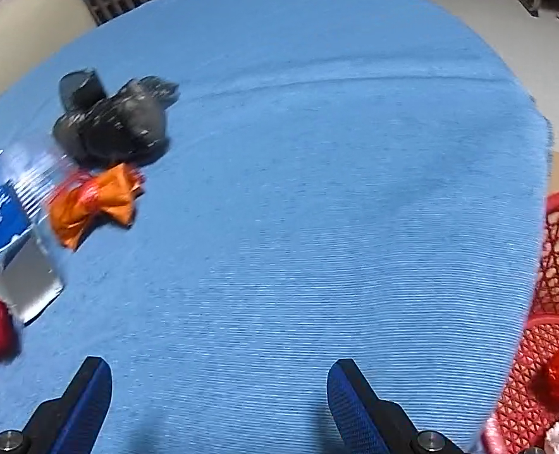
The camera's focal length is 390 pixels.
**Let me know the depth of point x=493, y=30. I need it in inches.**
56.1 in

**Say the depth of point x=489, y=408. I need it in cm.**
12.7 cm

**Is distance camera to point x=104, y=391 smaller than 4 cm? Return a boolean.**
false

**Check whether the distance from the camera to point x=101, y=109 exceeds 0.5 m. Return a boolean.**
false

